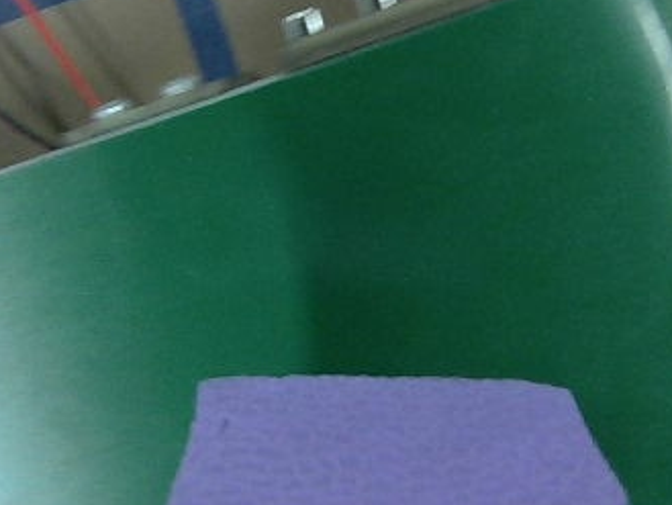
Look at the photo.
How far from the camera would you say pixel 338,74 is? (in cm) Looking through the camera, pixel 338,74 is about 17.3 centimetres away.
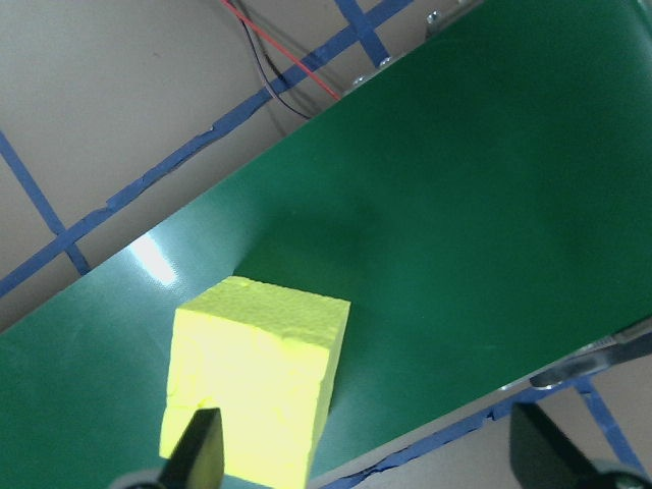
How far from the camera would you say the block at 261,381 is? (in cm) Looking through the camera, the block at 261,381 is about 17.3 centimetres away.
